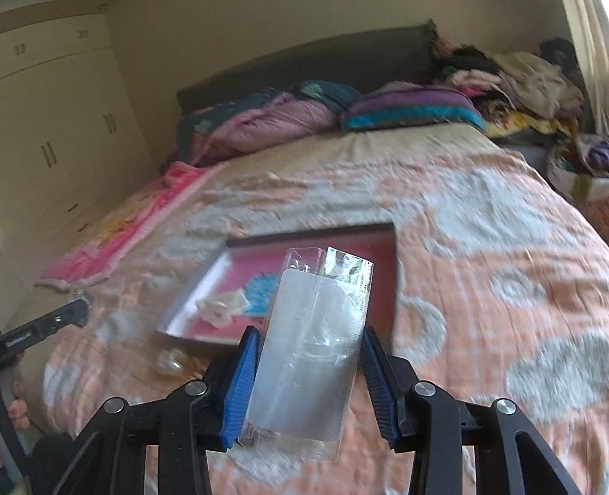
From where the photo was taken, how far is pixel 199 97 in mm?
2081

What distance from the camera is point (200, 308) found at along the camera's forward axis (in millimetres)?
364

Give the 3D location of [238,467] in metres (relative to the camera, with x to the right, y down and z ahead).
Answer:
(-0.062, 0.201, 0.197)

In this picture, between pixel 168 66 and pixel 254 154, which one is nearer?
pixel 254 154

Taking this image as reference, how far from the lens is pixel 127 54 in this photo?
2.01 meters

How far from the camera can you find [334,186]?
2.204 feet

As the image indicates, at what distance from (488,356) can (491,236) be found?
0.22 m

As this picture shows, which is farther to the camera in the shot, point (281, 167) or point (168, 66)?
point (168, 66)

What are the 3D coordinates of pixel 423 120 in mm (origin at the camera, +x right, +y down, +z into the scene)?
(490, -536, 1027)

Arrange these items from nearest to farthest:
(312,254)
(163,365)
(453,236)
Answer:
(312,254)
(163,365)
(453,236)

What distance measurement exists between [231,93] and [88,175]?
146.6 centimetres

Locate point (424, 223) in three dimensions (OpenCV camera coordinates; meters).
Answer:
(0.199, -0.041, 0.440)

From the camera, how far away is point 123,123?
2.28 m

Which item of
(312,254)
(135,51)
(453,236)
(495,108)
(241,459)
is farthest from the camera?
(135,51)

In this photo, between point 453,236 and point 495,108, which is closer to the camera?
point 453,236

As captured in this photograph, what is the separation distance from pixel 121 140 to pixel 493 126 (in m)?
3.08

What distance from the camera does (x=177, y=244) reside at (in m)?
0.64

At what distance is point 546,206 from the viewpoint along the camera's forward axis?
14.86 inches

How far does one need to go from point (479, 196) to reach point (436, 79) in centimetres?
161.4

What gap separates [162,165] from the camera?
2.73m

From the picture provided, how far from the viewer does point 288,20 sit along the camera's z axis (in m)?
1.72

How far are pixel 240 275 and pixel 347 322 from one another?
36.7 centimetres

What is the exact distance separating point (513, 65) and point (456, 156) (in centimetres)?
130.6
